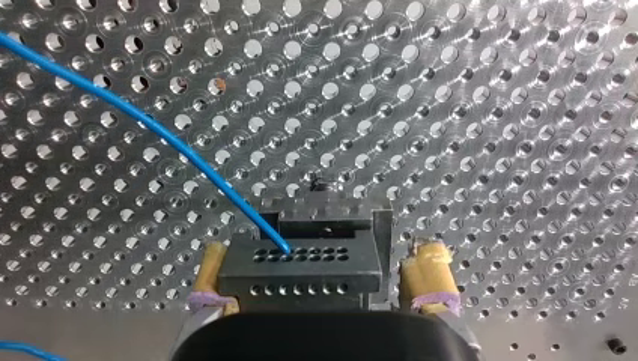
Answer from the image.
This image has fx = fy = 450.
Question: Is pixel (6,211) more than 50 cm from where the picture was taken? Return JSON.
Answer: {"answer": false}

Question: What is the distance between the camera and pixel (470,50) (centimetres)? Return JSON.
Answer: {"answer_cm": 23.8}

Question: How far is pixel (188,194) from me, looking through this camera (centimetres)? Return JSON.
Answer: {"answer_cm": 27.5}

